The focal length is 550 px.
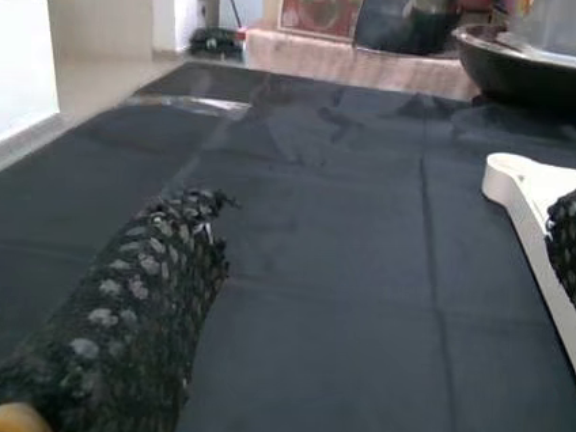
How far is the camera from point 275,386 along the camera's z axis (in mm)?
291

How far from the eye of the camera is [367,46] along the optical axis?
104.2 cm

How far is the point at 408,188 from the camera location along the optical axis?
0.498 m

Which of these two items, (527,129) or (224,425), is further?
(527,129)

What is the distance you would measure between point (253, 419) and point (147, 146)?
0.328m

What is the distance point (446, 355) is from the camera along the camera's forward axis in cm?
31.8

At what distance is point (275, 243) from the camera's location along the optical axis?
406 millimetres

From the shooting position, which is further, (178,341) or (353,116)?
(353,116)

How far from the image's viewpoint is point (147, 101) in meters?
0.645

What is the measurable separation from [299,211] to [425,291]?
0.128m

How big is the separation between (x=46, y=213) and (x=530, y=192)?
0.379 m

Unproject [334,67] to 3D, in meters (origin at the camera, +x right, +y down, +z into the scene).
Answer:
(0.092, -0.293, 1.060)

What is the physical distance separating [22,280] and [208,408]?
151 millimetres

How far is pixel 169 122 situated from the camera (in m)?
0.590

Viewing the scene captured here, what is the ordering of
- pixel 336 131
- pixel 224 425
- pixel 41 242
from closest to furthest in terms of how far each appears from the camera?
pixel 224 425 → pixel 41 242 → pixel 336 131

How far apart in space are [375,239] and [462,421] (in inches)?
6.55

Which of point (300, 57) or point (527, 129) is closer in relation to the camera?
point (527, 129)

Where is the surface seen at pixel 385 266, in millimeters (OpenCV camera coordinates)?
(69, 35, 391)

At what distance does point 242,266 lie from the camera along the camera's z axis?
0.379m

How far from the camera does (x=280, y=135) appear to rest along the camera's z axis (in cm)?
58.5

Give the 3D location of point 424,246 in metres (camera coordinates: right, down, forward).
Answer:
(0.104, 0.023, 0.417)

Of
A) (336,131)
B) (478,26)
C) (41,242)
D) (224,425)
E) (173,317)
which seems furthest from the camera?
(478,26)

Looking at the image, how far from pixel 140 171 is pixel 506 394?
13.30 inches
